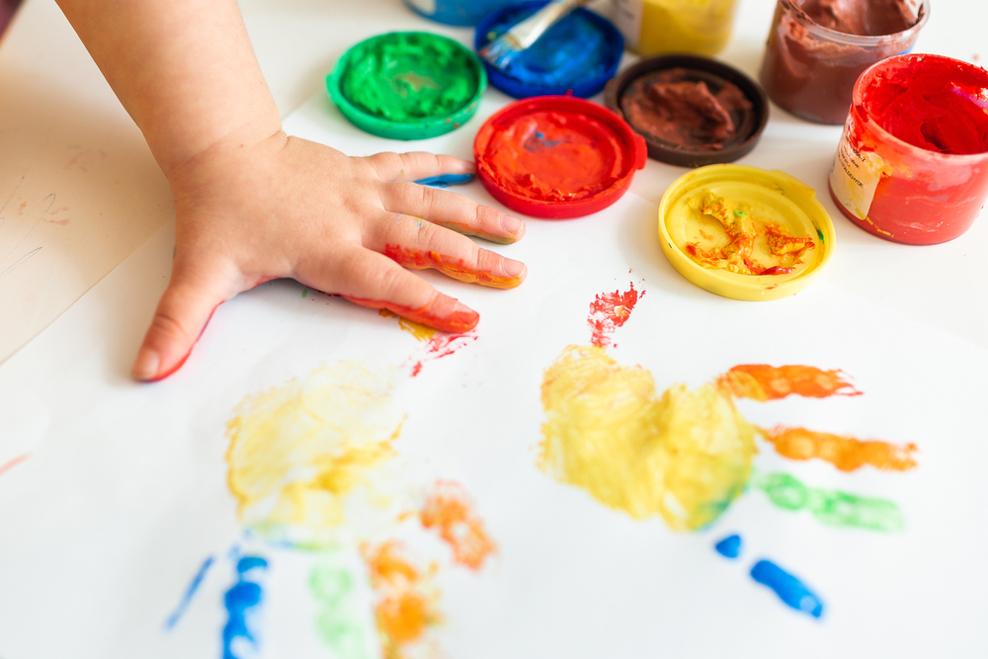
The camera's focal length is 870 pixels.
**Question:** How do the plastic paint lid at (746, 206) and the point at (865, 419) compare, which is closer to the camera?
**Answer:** the point at (865, 419)

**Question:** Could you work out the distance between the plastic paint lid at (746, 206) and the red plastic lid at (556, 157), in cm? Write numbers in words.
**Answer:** six centimetres

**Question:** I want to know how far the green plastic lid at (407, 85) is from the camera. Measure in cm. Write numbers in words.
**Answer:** thirty-two centimetres

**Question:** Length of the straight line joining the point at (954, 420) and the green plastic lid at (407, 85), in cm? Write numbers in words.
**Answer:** twenty-one centimetres

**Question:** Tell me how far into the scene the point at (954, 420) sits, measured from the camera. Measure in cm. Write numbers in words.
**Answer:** twenty-four centimetres

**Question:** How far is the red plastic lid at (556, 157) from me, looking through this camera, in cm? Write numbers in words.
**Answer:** twenty-nine centimetres

